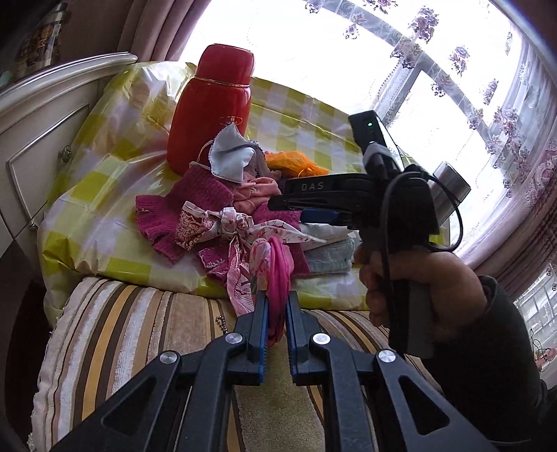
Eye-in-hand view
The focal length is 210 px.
Question: Could you estimate how far the knotted pink-and-white scarf at (222, 222) is from the camera in centimetres? Digits only.
Answer: 24

Question: How much farther away does the red thermos at (212, 107) sit than the striped cushion at (139, 330) in centimetres? Digits only.
Answer: 12

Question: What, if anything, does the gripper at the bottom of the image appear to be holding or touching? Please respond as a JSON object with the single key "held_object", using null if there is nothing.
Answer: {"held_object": "pink fabric"}

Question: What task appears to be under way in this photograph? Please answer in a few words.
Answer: Sorting or picking up cloth items

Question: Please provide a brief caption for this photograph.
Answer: Black gripper beside a cluttered indoor surface

Question: Work out how far the grey-white cloth at (228, 156) is from the camera's viewpoint. [centimetres] Digits only.
Answer: 28

